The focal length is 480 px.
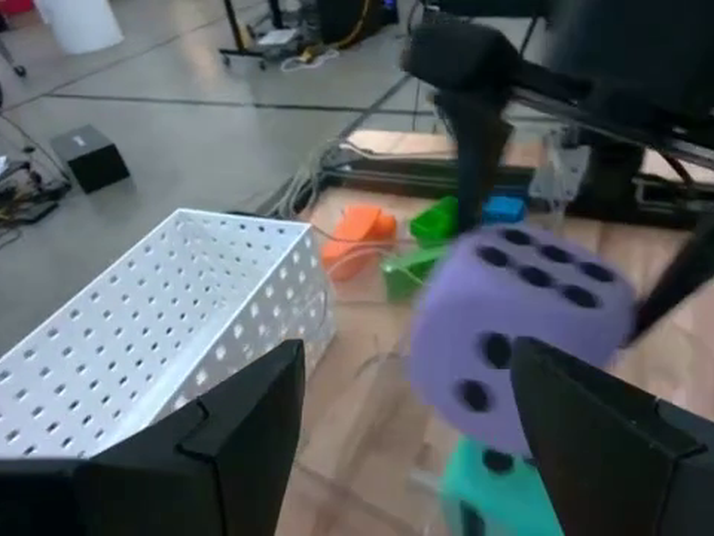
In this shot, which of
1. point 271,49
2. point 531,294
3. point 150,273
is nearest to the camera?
point 531,294

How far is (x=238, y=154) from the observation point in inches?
122.05

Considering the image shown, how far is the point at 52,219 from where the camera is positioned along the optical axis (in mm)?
2820

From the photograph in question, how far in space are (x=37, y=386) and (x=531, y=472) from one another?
1.095ft

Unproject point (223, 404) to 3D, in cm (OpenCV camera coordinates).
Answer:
(-2.0, 2.0, 7.3)

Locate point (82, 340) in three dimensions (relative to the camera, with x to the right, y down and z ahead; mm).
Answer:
(-211, 56, 373)

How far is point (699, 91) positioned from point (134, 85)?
5.31m

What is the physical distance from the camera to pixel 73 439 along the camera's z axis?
375 mm

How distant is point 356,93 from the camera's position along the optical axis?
360.5 cm

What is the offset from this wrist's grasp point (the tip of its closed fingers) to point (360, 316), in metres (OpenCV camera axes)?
(-0.009, 0.027, 0.365)

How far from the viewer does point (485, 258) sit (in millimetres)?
210

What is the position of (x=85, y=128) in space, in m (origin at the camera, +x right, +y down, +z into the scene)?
(-1.874, -0.960, 3.347)

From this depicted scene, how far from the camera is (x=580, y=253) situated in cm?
21.5

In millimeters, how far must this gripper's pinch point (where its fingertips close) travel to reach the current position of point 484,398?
103

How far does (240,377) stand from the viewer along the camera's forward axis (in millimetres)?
84

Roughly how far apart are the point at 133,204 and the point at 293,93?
64.79 inches

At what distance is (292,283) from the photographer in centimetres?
37.5

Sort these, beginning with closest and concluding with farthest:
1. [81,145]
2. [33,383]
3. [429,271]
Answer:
1. [33,383]
2. [429,271]
3. [81,145]

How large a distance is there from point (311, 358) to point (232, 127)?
3.36 m

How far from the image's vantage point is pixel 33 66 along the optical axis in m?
5.09

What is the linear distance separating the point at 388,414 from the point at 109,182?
3.23 m

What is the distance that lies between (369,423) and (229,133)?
3.32 m

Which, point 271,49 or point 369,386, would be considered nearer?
point 369,386

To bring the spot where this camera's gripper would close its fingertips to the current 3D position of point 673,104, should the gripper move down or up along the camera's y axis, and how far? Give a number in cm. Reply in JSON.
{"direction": "up", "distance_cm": 6.4}

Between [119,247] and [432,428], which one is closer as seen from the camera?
[432,428]

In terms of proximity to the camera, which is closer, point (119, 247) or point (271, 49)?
point (119, 247)

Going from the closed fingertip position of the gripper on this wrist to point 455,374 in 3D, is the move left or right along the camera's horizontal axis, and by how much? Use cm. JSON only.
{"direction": "right", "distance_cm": 2.9}
